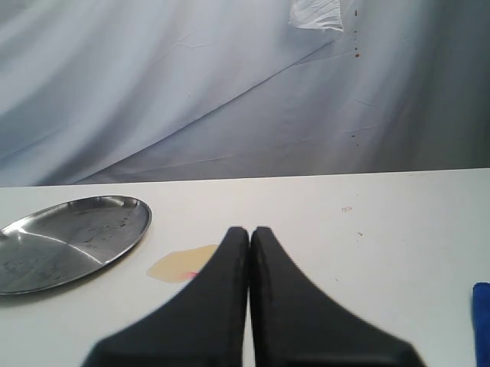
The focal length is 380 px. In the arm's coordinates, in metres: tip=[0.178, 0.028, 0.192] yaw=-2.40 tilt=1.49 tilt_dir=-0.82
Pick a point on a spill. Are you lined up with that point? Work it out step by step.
Spill: pixel (181, 262)
Where the gripper would land if lowered straight down: below the picture
Error right in the picture ≈ -0.114 m
Error up in the picture ≈ 0.321 m
Picture right, in the arm's axes = (cos(yaw), sin(yaw)) = (cos(-2.40), sin(-2.40)) = (-0.737, -0.675)
Picture up, in the arm's axes = (-sin(yaw), cos(yaw)) = (0.675, -0.737)
Move = error right × picture right + error up × picture up = -0.114 × (-0.737, -0.675) + 0.321 × (0.675, -0.737) = (0.301, -0.160) m
Target = tip + move = (0.178, 0.028) + (0.301, -0.160) = (0.479, -0.132) m
Distance to move = √(0.301² + (-0.160)²) = 0.341 m
Lined up (within 0.02 m)? 0.341 ≥ 0.02, so no
